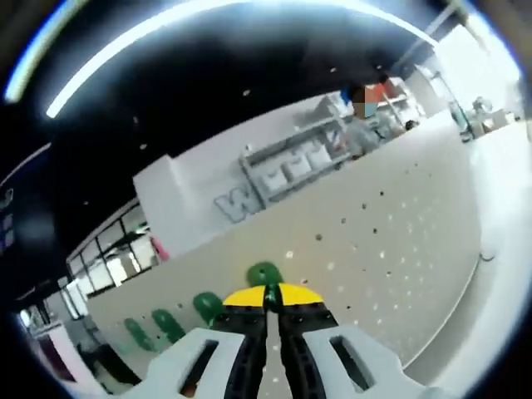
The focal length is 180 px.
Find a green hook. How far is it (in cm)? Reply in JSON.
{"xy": [265, 273], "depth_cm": 11.9}
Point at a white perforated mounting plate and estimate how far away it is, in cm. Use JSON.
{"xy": [391, 250], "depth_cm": 13.9}
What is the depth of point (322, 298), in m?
0.129
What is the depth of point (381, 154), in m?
0.146
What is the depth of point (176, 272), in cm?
11.8
